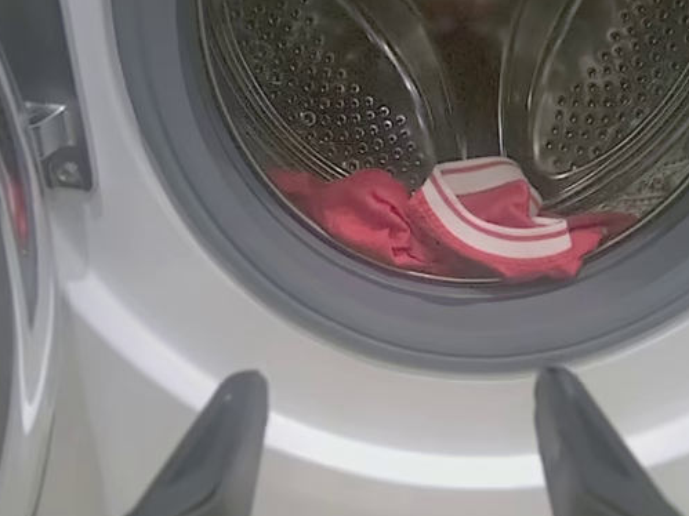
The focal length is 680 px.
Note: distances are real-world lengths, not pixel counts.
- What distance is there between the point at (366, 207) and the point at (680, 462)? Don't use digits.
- Twenty-six centimetres.
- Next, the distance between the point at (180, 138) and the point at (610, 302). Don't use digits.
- Twenty-five centimetres.
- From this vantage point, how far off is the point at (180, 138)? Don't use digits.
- Thirty-six centimetres.
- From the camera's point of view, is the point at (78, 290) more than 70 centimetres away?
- No.
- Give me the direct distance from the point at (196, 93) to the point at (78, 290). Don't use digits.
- Thirteen centimetres.
